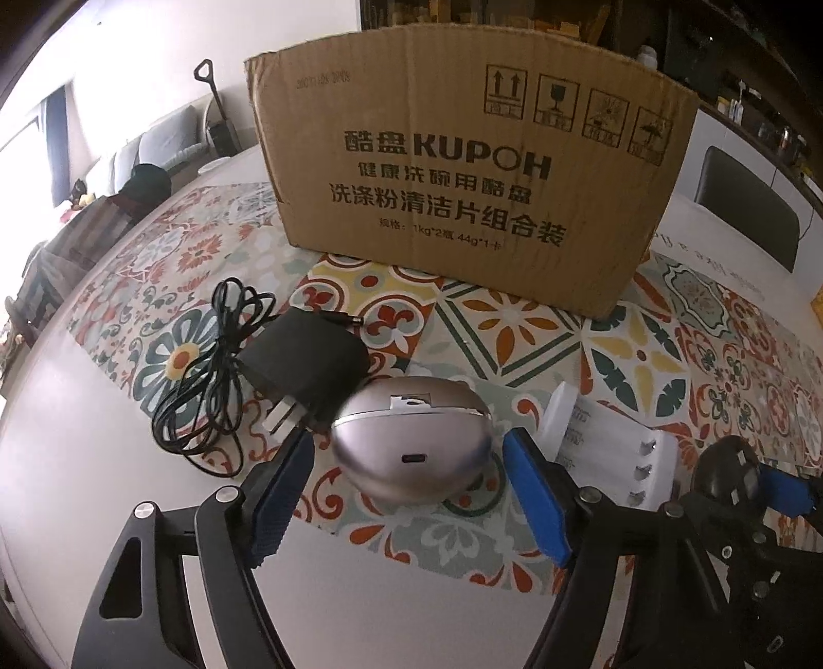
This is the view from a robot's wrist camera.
Input: Would the shiny silver egg-shaped case go between two walls 0.1 metres apart?
Output: Yes.
